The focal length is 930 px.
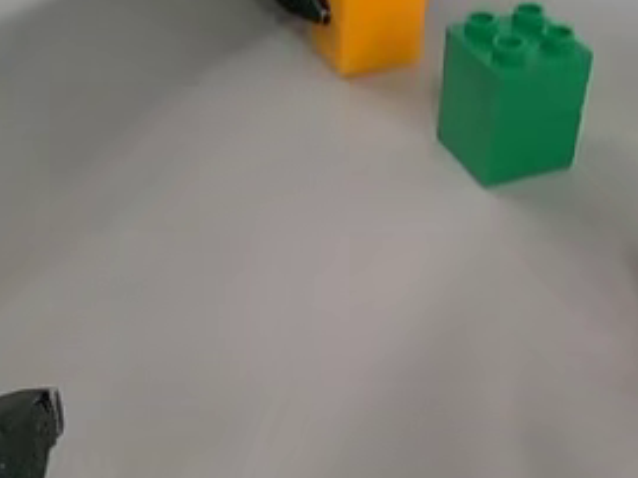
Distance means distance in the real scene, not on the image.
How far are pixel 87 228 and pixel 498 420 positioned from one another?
0.443 feet

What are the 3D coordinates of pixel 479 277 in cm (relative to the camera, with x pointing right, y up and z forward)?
(4.4, -1.1, 25.6)

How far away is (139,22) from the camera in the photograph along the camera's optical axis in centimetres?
37.9

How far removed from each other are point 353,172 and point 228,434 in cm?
11.3

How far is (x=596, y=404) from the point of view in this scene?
0.709 feet

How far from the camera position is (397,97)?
333mm

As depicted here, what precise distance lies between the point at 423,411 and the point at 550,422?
0.030m

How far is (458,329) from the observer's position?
0.784 feet

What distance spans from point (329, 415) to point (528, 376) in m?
0.050

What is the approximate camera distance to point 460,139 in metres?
0.292

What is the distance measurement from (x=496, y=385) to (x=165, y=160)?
0.138 metres

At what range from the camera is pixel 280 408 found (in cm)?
21.9

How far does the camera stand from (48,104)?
1.087ft

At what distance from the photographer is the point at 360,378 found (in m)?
0.226

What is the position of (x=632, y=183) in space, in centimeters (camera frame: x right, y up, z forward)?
(9.7, 1.7, 28.7)

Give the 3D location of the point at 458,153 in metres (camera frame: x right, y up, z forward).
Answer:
(0.044, 0.027, 0.296)

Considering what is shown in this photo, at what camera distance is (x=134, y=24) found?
1.239ft

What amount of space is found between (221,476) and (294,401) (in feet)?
0.090
